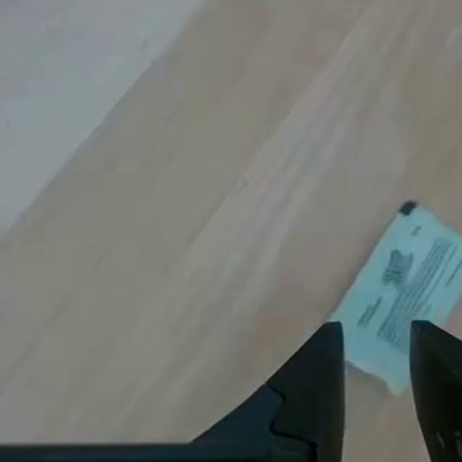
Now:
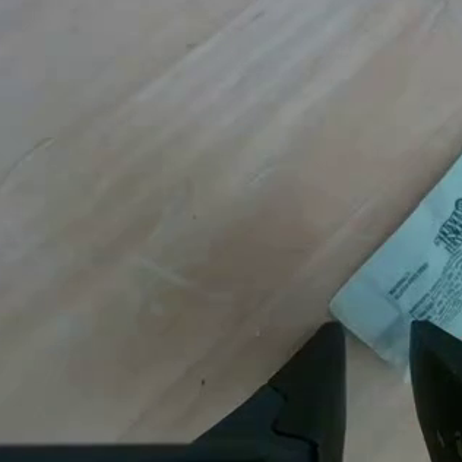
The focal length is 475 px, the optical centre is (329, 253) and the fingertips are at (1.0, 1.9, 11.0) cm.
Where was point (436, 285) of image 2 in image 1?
[392, 312]
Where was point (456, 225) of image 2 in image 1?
[396, 268]
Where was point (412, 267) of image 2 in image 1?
[372, 301]
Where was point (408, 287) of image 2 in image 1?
[372, 316]
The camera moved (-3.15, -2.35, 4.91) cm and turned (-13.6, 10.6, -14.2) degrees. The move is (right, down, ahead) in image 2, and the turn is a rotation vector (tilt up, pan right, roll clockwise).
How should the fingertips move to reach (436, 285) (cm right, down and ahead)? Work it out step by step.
In image 1: (392, 312)
Lens distortion: small
Without the rotation = (392, 312) rotated by (13.6, -10.6, 14.2) degrees = (302, 202)
Parallax in x = 302 - 436 = -134 px
Pixels from centre = 302 - 329 = -27 px
Depth = (focal length · move right - pixels from centre · move ahead) / parallax = (475 · (-3.15) - (-27) · 4.91) / (-134) = (-1496.25 - (-132.57)) / (-134) = -1363.68 / (-134) = 10.2 cm
Right of the camera = (x - centre x) · depth / focal length = (436 - 329) · 10.2 / 475 = 2.3 cm
Down from the camera = (y - centre y) · depth / focal length = (285 - 253) · 10.2 / 475 = 0.7 cm
Offset = (right, down, depth) - fingertips = (2.3, 0.7, 10.2) - (1.0, 1.9, 11.0) = (1.3, -1.2, -0.8) cm
Is that point where the fingertips would close? maybe
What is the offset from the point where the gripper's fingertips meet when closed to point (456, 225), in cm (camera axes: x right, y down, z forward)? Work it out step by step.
In image 1: (396, 268)
Lens distortion: small
Without the rotation = (396, 268) rotated by (13.6, -10.6, 14.2) degrees = (317, 160)
Parallax in x = 317 - 456 = -139 px
Pixels from centre = 317 - 329 = -12 px
Depth = (focal length · move right - pixels from centre · move ahead) / parallax = (475 · (-3.15) - (-12) · 4.91) / (-139) = (-1496.25 - (-58.92)) / (-139) = -1437.33 / (-139) = 10.3 cm
Right of the camera = (x - centre x) · depth / focal length = (456 - 329) · 10.3 / 475 = 2.8 cm
Down from the camera = (y - centre y) · depth / focal length = (225 - 253) · 10.3 / 475 = -0.6 cm
Offset = (right, down, depth) - fingertips = (2.8, -0.6, 10.3) - (1.0, 1.9, 11.0) = (1.8, -2.5, -0.7) cm
Is that point where the fingertips would close? no
